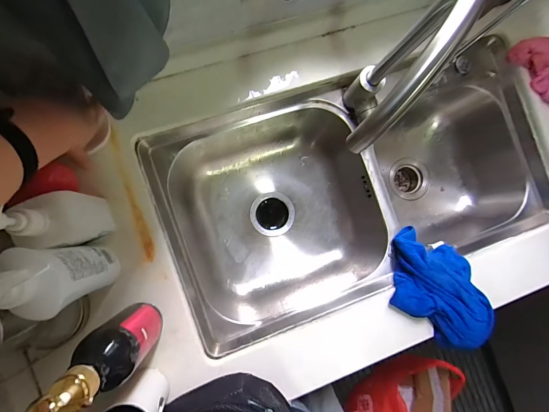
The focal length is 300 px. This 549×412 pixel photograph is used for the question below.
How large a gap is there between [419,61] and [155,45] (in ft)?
0.87

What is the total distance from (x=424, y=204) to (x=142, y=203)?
0.64 metres

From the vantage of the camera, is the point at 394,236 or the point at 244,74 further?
the point at 394,236

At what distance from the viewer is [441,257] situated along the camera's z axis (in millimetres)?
546

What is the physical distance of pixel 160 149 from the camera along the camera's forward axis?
52.6 cm

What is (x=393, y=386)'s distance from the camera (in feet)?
2.60

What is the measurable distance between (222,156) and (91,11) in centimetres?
43.9

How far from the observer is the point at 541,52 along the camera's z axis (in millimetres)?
529

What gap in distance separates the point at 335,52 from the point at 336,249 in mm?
423

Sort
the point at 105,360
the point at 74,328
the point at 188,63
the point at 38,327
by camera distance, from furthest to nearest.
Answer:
the point at 188,63 → the point at 74,328 → the point at 38,327 → the point at 105,360

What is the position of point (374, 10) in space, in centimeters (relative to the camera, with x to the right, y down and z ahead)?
(17.3, -33.9, 52.0)

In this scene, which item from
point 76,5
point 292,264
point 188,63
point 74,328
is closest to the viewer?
point 76,5

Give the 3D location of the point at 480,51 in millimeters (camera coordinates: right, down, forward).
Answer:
(401, -300, 580)

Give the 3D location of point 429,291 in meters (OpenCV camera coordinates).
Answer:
(0.267, 0.147, 0.505)

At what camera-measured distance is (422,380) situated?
786 mm

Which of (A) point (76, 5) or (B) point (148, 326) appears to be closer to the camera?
(A) point (76, 5)

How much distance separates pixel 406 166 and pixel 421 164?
0.111 feet

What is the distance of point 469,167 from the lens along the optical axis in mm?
710

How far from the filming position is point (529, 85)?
553mm

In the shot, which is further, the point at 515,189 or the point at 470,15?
the point at 515,189

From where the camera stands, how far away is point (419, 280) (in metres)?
0.51

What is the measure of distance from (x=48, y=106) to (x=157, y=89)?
0.627ft

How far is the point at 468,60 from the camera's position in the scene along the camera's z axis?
59.6 cm
